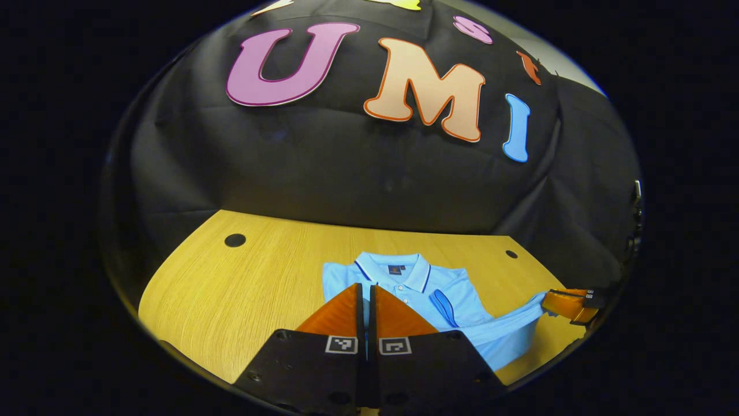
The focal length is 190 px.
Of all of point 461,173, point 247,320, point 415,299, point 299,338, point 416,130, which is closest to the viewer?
point 299,338

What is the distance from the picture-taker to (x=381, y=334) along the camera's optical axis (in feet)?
0.254

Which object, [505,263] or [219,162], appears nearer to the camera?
[219,162]

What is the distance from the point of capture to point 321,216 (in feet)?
1.548

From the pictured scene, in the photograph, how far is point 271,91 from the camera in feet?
0.906

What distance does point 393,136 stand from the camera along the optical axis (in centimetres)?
38.9

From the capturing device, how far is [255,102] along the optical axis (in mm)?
281

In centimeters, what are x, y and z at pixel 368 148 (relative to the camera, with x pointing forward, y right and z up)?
(39.7, -0.4, 16.7)

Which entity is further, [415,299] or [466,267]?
[466,267]

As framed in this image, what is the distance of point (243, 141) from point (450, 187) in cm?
55.3

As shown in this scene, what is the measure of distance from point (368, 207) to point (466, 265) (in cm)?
30.7

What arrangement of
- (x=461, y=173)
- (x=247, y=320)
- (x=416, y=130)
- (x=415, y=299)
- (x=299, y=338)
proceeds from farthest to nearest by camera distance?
(x=461, y=173) > (x=416, y=130) > (x=415, y=299) > (x=247, y=320) > (x=299, y=338)

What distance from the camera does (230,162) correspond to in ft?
1.137

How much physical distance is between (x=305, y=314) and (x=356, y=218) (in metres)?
0.311

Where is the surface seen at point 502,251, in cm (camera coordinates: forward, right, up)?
(47.3, 42.2, -14.1)

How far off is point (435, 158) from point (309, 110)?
328 millimetres

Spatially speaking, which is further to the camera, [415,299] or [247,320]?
[415,299]

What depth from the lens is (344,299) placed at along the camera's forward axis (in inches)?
4.70

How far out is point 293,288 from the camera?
0.903ft

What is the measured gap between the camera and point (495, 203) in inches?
20.63

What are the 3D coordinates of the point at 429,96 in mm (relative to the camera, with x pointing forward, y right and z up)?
(341, 140, 315)

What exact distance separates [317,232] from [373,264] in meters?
0.179

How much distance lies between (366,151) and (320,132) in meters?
0.116
